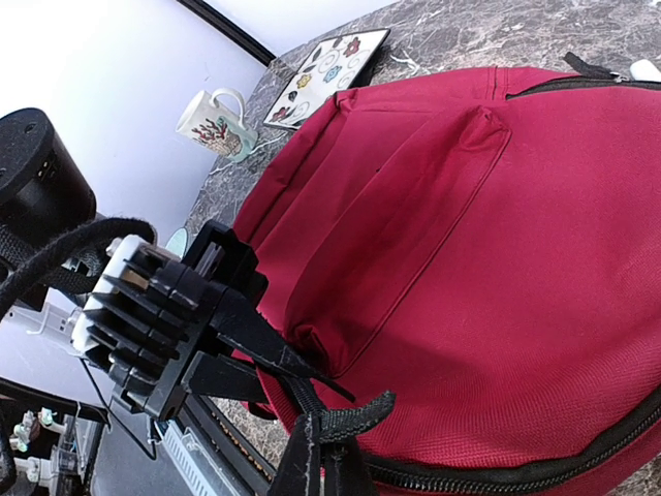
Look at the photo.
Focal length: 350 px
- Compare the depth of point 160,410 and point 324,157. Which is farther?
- point 324,157
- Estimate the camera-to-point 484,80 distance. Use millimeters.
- approx. 256 mm
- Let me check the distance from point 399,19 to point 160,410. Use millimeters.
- approx. 601 mm
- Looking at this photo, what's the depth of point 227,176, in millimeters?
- approx. 680 mm
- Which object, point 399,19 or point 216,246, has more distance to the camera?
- point 399,19
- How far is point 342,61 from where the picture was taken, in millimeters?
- approx. 526 mm
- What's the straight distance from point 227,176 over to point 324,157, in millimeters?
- approx. 351 mm
